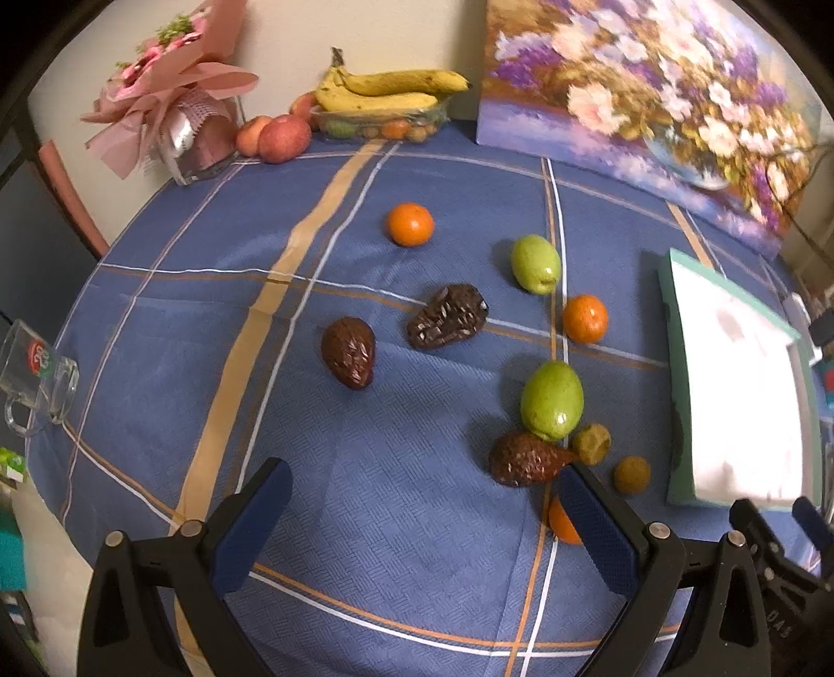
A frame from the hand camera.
- Based on the image, is the dark wrinkled fruit @ (456,313) less than 2 inches across? Yes or no?
- yes
- Please state how far the big green fruit @ (551,398) has to travel left/right, up/down and forward/back, in directions relative to the camera, to get to the dark wrinkled fruit @ (456,313).
- left 2.0 inches / up 2.0 inches / forward 1.3 inches
